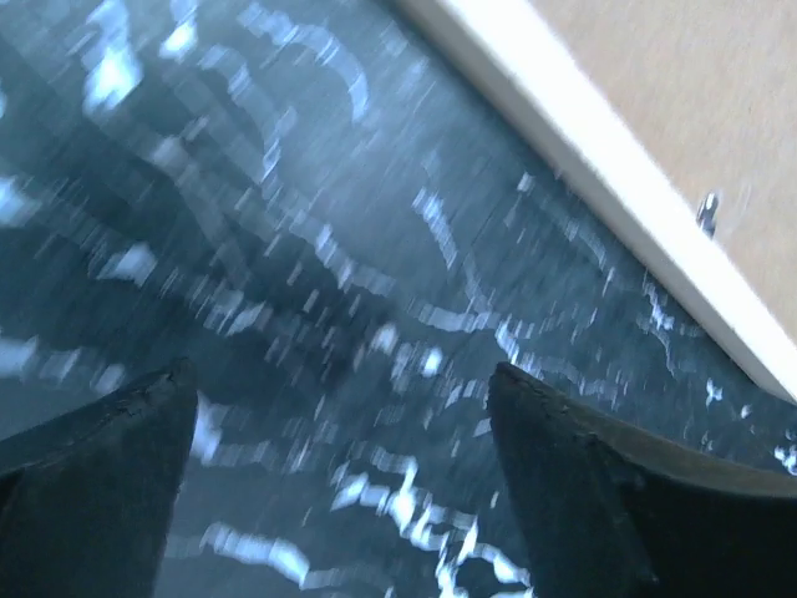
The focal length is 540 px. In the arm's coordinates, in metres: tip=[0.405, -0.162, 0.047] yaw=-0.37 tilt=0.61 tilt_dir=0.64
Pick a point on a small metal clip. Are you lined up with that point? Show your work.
Small metal clip: at (709, 208)
Spot straight below the gripper: (313, 333)
Offset right in the picture ≈ 0.151 m
Offset up in the picture ≈ 0.032 m
Picture right, in the arm's axes = (cos(yaw), sin(yaw)) = (cos(-0.37), sin(-0.37)) = (0.932, -0.362)
Picture up, in the arm's axes = (-sin(yaw), cos(yaw)) = (0.362, 0.932)
Move = offset right × picture right + offset up × picture up = 0.151 × (0.932, -0.362) + 0.032 × (0.362, 0.932) = (0.152, -0.025) m
Target = tip + move = (0.405, -0.162) + (0.152, -0.025) = (0.557, -0.187) m
Length of the move = √(0.152² + (-0.025)²) = 0.154 m
Lined up (within 0.02 m)? 0.154 ≥ 0.02, so no
